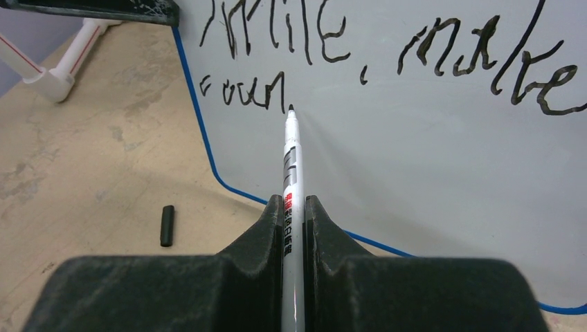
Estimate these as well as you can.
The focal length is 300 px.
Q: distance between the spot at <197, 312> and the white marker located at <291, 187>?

0.110 meters.

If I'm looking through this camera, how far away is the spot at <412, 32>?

0.138 meters.

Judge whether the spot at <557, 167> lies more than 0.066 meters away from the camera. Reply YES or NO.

YES.

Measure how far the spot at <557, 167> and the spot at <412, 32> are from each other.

0.096 meters.

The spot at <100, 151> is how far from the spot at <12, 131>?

0.183 meters.

